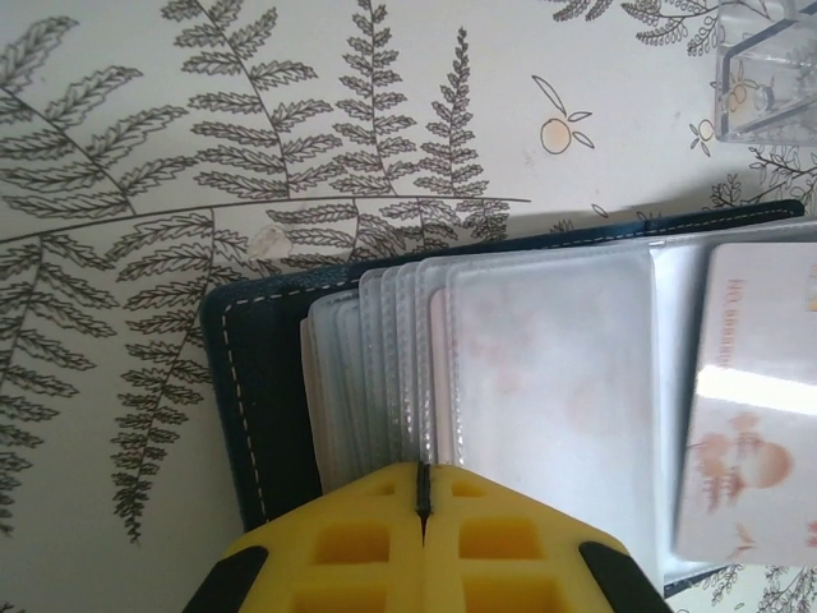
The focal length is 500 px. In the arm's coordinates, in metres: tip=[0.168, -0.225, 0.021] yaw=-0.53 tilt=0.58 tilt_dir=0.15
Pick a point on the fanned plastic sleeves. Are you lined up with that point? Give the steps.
Fanned plastic sleeves: pixel (384, 370)
Where the gripper would land: (398, 467)
Gap right in the image ≈ -0.008 m
Gap up in the image ≈ 0.024 m
Image right, in the arm's axes = (cos(yaw), sin(yaw)) = (cos(-0.53), sin(-0.53)) = (0.863, -0.506)
Image up, in the arm's axes = (-sin(yaw), cos(yaw)) = (0.506, 0.863)
Move = gap right × image right + gap up × image up = -0.008 × (0.863, -0.506) + 0.024 × (0.506, 0.863) = (0.005, 0.025) m
New position = tip + move = (0.168, -0.225) + (0.005, 0.025) = (0.173, -0.200) m
Distance to move = √(0.005² + 0.025²) = 0.025 m
Lined up (within 0.02 m)? 0.025 ≥ 0.02, so no
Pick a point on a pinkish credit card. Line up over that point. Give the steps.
Pinkish credit card: pixel (753, 409)
Where the gripper would land: (398, 467)
Gap right in the image ≈ 0.079 m
Gap up in the image ≈ 0.007 m
Image right, in the arm's axes = (cos(yaw), sin(yaw)) = (cos(-0.53), sin(-0.53)) = (0.863, -0.506)
Image up, in the arm's axes = (-sin(yaw), cos(yaw)) = (0.506, 0.863)
Move = gap right × image right + gap up × image up = 0.079 × (0.863, -0.506) + 0.007 × (0.506, 0.863) = (0.072, -0.034) m
New position = tip + move = (0.168, -0.225) + (0.072, -0.034) = (0.240, -0.259) m
Distance to move = √(0.072² + (-0.034)²) = 0.080 m
Lined up to begin with (within 0.02 m)? 0.080 ≥ 0.02, so no
